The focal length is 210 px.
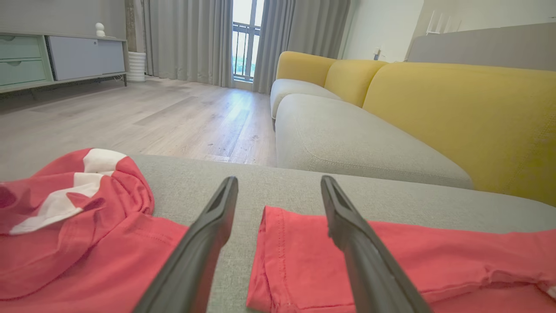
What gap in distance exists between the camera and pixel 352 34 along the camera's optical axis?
9.261 ft

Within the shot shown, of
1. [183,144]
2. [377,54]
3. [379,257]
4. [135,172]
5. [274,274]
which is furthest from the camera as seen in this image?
[377,54]

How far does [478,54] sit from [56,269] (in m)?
1.642

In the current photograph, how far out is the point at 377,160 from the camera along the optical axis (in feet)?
1.951

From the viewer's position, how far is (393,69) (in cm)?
127.4

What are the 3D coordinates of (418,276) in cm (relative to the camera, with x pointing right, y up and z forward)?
(12.6, -9.9, 18.6)

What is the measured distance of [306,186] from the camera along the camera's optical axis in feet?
1.105

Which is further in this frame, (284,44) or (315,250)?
(284,44)

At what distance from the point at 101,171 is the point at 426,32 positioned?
208.2cm

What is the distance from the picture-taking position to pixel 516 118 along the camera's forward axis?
58.0cm

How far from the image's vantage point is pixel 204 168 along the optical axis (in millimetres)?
361

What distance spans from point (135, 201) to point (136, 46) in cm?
339.3

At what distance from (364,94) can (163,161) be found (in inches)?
63.44

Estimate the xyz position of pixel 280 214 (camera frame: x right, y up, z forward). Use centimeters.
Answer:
(0.2, -4.7, 20.9)

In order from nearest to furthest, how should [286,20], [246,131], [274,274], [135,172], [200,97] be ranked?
[274,274]
[135,172]
[246,131]
[200,97]
[286,20]

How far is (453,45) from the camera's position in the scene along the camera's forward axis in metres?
1.215

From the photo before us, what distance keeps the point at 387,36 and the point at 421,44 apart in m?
0.548

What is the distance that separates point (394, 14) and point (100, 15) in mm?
3068

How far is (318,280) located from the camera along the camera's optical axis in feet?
0.589

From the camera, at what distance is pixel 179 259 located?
6.3cm

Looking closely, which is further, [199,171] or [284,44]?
[284,44]

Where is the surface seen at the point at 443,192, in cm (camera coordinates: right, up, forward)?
(32.2, -5.1, 40.6)

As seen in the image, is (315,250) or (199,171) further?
(199,171)
